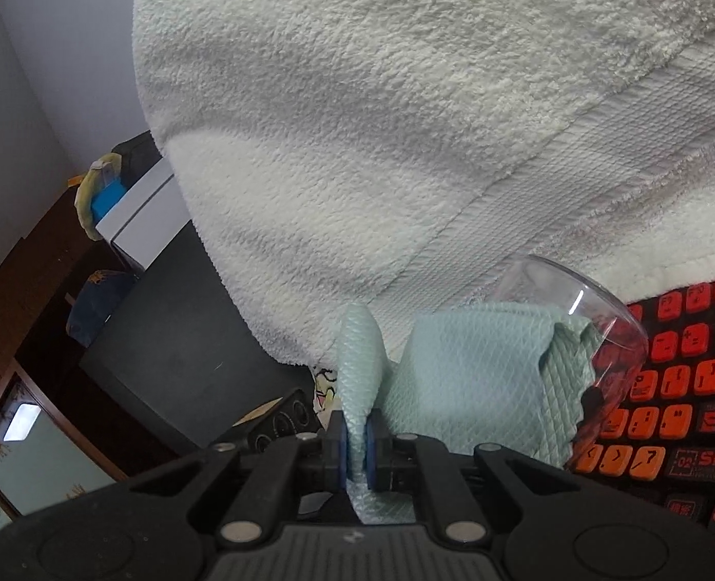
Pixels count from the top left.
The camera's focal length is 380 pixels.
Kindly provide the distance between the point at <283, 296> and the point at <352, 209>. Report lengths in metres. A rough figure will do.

Around 0.11m.

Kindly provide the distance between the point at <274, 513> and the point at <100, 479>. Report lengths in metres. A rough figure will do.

Around 2.16m.

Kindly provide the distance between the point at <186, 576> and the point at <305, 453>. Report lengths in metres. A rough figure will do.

Around 0.05m.

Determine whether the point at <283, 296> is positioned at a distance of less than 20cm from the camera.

No.

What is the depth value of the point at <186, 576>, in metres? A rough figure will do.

Around 0.04m.

